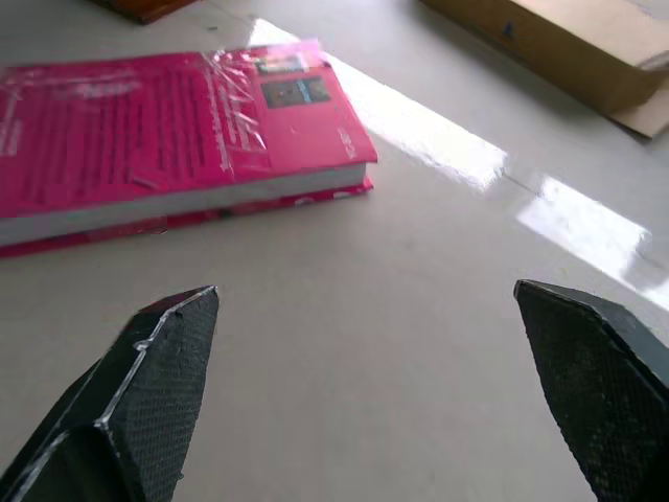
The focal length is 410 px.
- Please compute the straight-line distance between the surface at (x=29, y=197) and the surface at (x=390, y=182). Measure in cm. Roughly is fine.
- 21 cm.
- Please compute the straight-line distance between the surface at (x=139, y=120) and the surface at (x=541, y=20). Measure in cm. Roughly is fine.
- 32 cm.
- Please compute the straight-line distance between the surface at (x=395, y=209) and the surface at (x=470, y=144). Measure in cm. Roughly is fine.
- 9 cm.
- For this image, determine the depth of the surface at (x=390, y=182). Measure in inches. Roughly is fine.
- 11 in.
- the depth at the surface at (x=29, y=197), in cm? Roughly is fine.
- 21 cm.
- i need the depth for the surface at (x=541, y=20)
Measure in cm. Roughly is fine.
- 33 cm.
